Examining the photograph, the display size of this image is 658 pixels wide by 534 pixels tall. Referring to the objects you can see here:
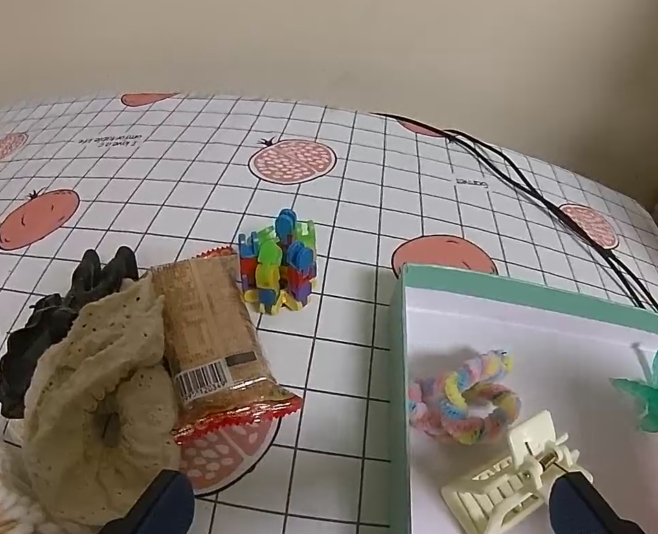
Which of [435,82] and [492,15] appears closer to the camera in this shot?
[492,15]

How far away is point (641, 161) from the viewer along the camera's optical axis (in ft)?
1.385

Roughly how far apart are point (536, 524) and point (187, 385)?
0.526ft

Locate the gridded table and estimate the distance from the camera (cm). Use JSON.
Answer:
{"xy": [302, 500], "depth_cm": 14.8}

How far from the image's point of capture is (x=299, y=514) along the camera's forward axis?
0.472 ft

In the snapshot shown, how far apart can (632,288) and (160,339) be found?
32.9 cm

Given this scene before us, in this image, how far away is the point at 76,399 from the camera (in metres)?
0.119

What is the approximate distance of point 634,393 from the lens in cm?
19.5

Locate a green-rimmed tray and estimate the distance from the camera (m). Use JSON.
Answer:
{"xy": [398, 432], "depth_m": 0.155}

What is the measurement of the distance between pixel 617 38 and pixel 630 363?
365 millimetres

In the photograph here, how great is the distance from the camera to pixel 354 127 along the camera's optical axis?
1.217 ft

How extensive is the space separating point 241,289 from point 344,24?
340 mm

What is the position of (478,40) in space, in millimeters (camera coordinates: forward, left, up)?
(387, -148, 252)

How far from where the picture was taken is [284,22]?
1.335 feet

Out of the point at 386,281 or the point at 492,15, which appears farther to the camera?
the point at 492,15

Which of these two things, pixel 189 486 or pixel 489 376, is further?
pixel 489 376

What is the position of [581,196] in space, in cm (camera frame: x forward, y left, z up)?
(35.8, -24.1, 8.0)

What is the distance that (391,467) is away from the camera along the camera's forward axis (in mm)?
159

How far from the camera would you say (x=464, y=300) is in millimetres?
217
